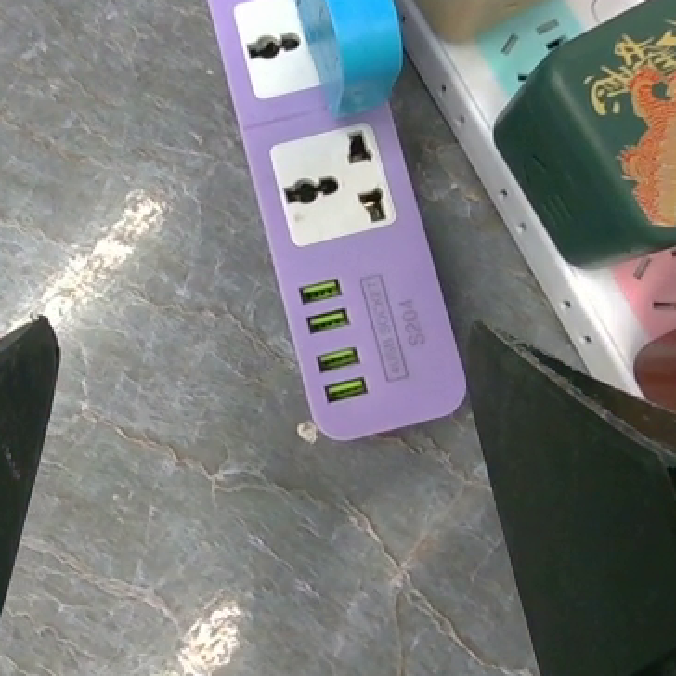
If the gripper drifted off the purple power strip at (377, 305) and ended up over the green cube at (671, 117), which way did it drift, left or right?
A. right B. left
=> A.
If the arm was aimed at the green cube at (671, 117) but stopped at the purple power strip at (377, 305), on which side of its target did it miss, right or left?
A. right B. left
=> B.
